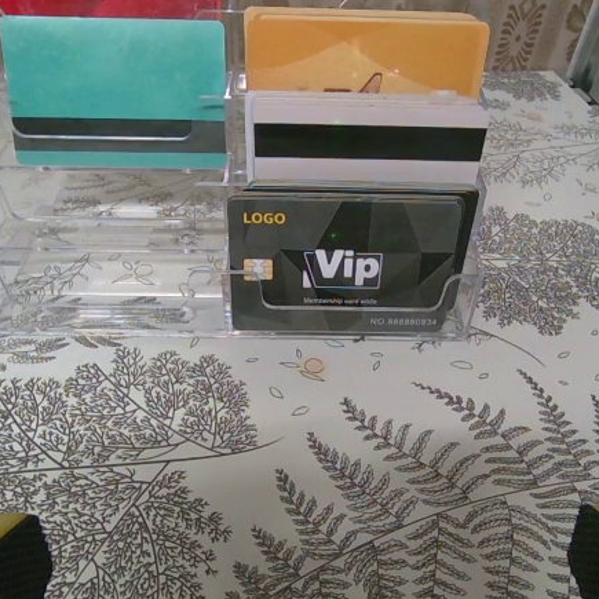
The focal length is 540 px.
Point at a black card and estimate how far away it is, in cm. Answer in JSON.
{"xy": [349, 262], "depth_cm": 20.5}
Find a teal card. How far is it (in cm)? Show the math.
Pixel: (114, 83)
Edges: (7, 83), (225, 83)
Apparent size = 225 − 7 = 218 px
Real size ≈ 8.4 cm
Depth = focal length × real size / apparent size = 540 × 8.4 / 218 = 20.8 cm
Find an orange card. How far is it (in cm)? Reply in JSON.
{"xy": [362, 48], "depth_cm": 19.8}
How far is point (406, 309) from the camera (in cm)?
21.6
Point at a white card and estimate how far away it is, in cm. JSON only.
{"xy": [362, 138], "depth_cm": 19.7}
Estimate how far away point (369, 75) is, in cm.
20.1
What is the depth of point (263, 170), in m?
0.201
